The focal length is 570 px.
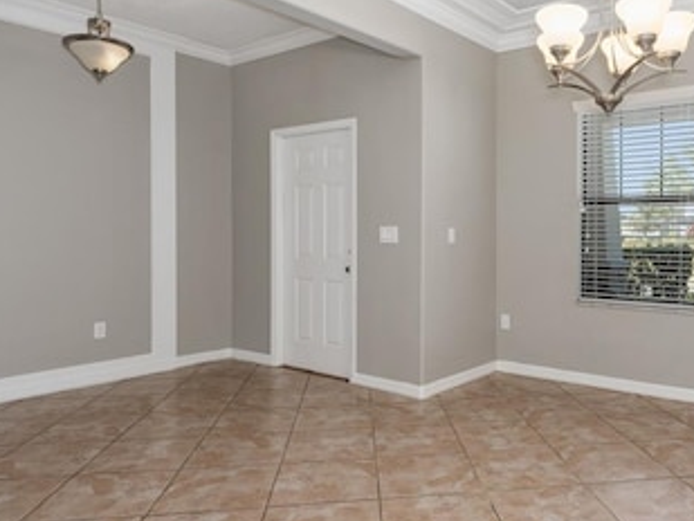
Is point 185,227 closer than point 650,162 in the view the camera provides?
No

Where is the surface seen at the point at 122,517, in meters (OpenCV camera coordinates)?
(-0.91, 1.09, 2.70)

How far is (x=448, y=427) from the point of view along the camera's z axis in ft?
11.6

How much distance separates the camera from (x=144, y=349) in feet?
17.4

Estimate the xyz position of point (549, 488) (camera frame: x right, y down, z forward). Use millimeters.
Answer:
(980, 1090, 2619)

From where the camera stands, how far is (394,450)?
10.6 feet

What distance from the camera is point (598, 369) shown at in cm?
413

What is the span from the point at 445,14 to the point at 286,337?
3.07 m

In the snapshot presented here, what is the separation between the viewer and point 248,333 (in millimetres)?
5641

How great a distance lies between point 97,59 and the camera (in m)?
3.80

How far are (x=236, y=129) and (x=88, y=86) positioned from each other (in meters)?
1.23

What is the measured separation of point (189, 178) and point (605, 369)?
398 centimetres

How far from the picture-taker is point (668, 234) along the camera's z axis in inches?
148

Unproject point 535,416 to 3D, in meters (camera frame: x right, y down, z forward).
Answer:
(1.27, 1.03, 3.62)

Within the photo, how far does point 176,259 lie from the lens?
5.45 meters

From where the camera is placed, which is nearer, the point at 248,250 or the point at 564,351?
the point at 564,351

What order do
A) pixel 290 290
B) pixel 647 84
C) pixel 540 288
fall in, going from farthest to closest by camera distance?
pixel 290 290, pixel 540 288, pixel 647 84

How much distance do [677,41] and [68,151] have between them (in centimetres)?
444

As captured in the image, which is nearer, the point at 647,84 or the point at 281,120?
the point at 647,84

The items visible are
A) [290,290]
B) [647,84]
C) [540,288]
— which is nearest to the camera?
[647,84]

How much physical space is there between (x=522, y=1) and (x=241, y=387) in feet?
11.9

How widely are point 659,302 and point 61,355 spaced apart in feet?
14.9

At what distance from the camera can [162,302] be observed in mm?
5384
